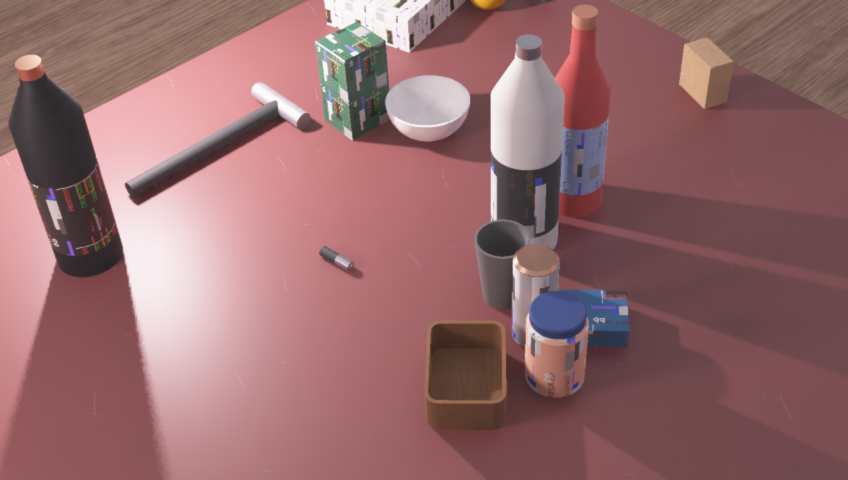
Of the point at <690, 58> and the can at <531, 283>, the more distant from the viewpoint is the point at <690, 58>.
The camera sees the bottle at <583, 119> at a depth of 4.9 ft.
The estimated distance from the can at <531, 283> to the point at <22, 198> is 2.5 ft.
